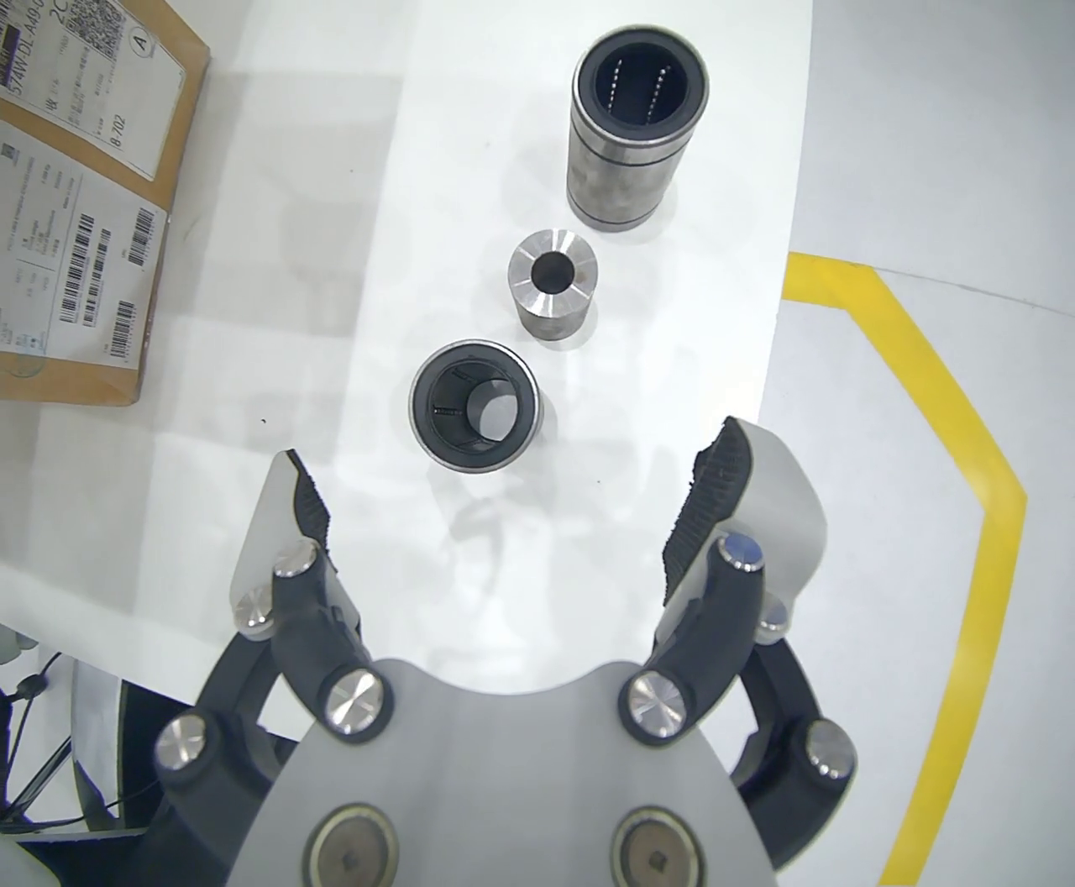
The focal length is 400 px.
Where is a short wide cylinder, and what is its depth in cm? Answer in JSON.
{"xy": [477, 406], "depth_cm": 21.8}
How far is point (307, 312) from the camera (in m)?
0.231
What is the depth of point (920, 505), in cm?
72.7
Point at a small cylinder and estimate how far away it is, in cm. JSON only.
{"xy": [553, 286], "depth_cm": 17.3}
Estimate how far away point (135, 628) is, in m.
0.246
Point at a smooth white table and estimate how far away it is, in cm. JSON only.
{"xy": [277, 352], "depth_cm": 23.4}
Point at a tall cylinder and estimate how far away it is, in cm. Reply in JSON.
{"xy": [632, 144], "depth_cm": 14.4}
